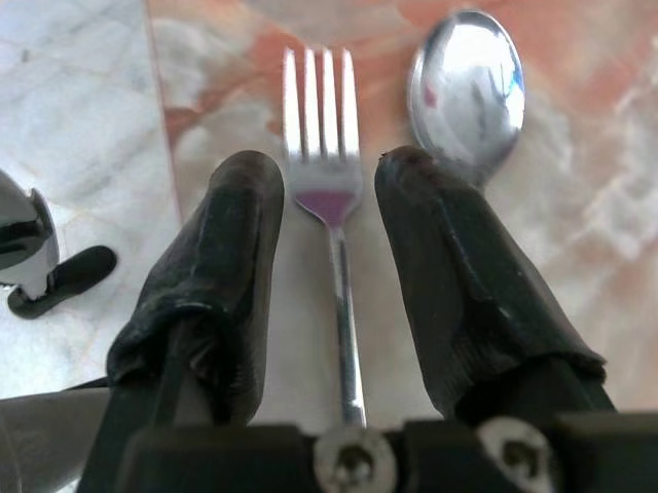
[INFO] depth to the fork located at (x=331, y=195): 12 centimetres
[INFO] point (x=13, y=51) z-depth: 84 centimetres
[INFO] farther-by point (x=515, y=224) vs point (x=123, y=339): 7 centimetres
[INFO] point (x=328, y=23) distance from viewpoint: 15 centimetres
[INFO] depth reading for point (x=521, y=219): 13 centimetres
